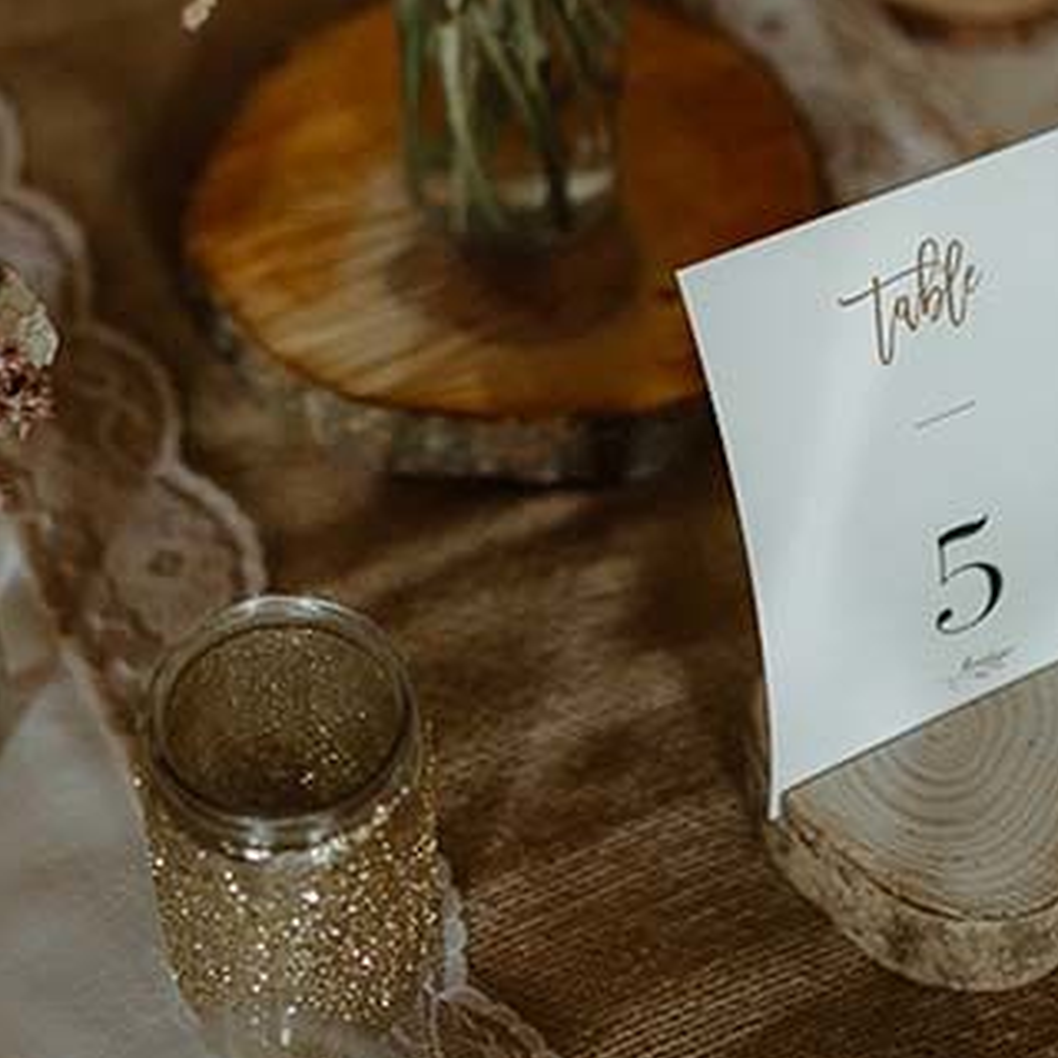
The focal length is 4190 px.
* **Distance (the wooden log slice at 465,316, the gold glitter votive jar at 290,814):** 225 millimeters
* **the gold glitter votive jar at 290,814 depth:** 936 millimeters
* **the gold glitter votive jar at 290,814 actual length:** 96 millimeters
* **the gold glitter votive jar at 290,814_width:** 65 millimeters
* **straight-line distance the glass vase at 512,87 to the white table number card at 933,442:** 166 millimeters
